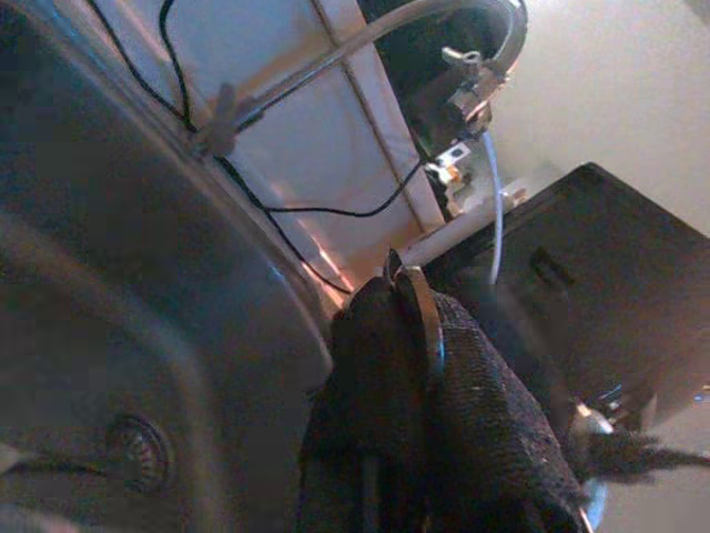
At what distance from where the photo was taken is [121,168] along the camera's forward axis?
432mm

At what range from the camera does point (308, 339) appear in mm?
566

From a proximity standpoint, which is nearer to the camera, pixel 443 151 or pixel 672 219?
pixel 672 219

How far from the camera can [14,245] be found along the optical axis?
0.417m

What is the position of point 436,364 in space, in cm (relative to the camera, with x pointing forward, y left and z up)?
(6.7, -1.2, -1.4)

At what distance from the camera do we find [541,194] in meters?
0.626

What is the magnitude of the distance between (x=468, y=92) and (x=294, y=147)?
0.291 m

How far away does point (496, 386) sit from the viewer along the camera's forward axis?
65mm

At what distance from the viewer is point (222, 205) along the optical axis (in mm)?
516

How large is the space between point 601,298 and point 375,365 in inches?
21.29

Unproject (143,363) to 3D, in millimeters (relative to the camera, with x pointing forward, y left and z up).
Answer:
(527, 254, -111)

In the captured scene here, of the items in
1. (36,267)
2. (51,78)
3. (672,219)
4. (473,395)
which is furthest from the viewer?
(672,219)

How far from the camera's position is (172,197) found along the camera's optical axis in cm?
47.7

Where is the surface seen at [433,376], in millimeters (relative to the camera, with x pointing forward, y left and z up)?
(66, -11, -16)

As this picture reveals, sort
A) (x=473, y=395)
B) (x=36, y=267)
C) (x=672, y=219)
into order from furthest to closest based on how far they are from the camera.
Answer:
(x=672, y=219)
(x=36, y=267)
(x=473, y=395)

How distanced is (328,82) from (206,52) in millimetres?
143

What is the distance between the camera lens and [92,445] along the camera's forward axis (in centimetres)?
42.2

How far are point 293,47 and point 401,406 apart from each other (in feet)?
1.687

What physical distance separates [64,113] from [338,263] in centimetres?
47.3

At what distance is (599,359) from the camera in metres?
0.497

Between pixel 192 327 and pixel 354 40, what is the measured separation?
390 mm

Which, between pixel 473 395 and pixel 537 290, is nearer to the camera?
pixel 473 395

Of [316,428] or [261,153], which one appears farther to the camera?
[261,153]
